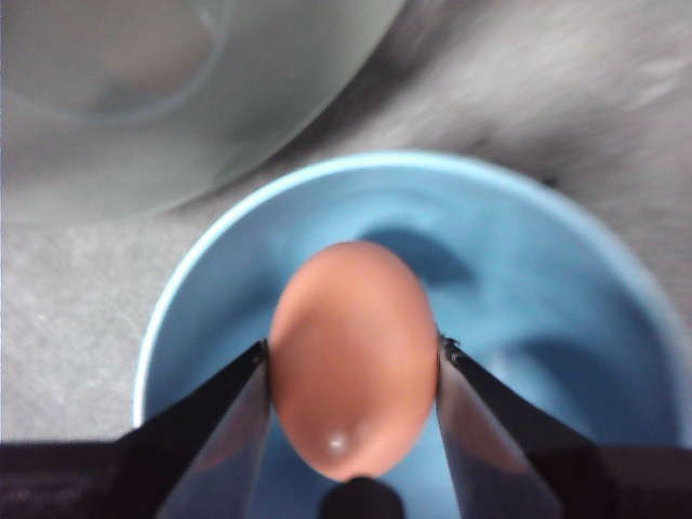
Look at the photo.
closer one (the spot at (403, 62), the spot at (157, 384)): The spot at (157, 384).
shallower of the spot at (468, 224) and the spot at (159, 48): The spot at (159, 48).
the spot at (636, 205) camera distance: 0.151 meters.
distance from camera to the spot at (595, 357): 0.121 meters.
